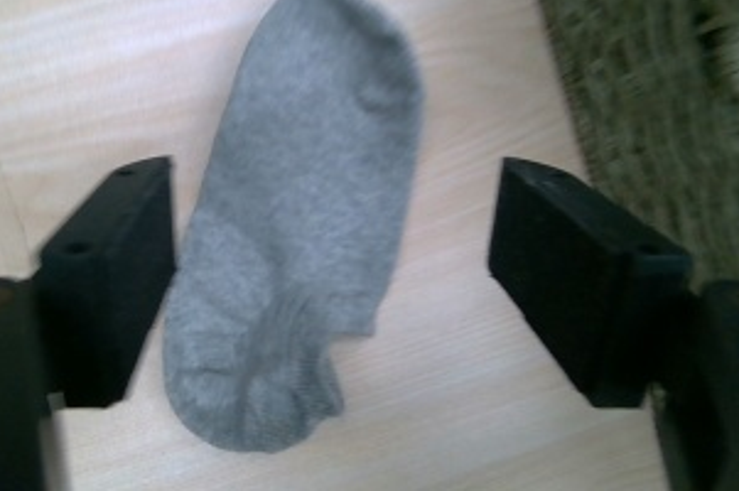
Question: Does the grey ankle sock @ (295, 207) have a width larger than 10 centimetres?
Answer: No

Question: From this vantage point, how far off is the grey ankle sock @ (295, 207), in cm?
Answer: 19.3 centimetres

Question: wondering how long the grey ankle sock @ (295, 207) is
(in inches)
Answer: 6.4 inches

